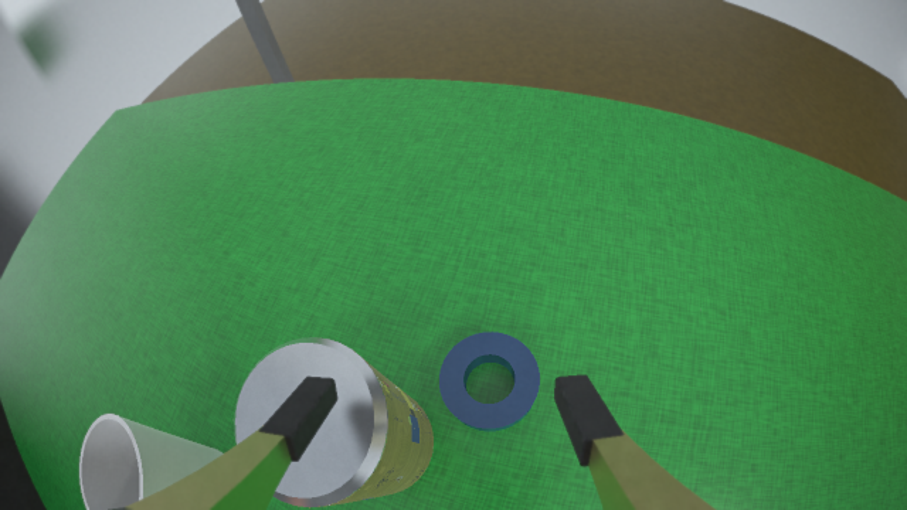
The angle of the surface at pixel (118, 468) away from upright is 2 degrees.
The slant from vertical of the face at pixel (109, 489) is 2 degrees.
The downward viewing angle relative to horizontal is 57 degrees.
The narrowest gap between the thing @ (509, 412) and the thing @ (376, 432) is 15 mm.
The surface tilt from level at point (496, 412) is 0 degrees.
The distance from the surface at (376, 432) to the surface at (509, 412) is 106 mm.
